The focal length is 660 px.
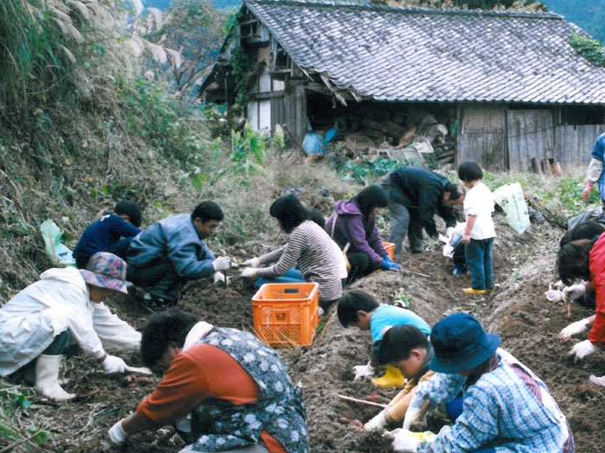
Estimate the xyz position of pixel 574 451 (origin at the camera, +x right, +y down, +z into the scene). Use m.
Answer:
(1.45, 1.20, 3.46)

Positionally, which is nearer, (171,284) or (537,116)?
(171,284)

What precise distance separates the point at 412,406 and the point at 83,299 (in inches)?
89.2

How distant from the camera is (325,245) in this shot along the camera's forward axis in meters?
5.94

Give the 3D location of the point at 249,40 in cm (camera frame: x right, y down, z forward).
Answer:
(-158, -559, 1980)

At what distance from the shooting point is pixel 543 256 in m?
8.30

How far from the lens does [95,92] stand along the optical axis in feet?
28.0

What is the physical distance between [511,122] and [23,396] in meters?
17.1

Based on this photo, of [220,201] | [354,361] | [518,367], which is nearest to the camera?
[518,367]

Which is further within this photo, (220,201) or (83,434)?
(220,201)

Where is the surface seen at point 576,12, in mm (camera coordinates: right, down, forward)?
(23731, -18568, 56426)

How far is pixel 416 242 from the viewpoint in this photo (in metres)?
8.82

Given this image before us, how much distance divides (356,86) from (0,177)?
11.4m

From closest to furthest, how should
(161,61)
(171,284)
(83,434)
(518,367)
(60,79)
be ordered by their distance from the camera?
(518,367) < (83,434) < (171,284) < (60,79) < (161,61)

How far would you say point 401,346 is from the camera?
3.44m

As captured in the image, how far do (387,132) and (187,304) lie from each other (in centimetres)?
1219

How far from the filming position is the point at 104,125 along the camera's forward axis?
338 inches

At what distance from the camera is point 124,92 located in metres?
9.72

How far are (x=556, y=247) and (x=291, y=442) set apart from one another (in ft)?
22.1

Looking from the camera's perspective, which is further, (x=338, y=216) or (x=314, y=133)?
(x=314, y=133)

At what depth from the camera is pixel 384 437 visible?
348cm

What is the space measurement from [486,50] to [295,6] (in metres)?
6.09

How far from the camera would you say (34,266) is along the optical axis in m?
5.73
